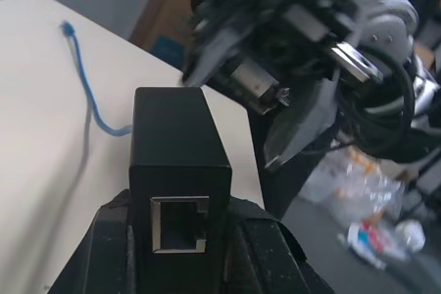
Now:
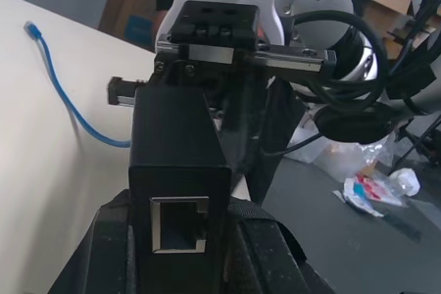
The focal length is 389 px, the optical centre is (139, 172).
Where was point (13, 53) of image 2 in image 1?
[47, 50]
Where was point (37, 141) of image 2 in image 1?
[62, 135]
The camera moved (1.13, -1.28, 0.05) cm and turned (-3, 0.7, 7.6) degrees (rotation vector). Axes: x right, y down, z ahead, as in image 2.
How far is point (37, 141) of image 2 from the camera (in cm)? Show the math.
In image 1: (62, 135)
Lens distortion: small
With the camera's turn undone = (62, 135) rotated by (3, -0.7, -7.6) degrees = (51, 125)
Disparity in y = 125 − 141 = -16 px
Pixels from centre = 125 − 172 = -47 px
Depth = (focal length × move down − pixels from centre × move ahead) ÷ disparity = (389 × (-1.28) − (-47) × 0.05) ÷ (-16) = (-497.92 − (-2.35)) ÷ (-16) = -495.57 ÷ (-16) = 31.0 cm
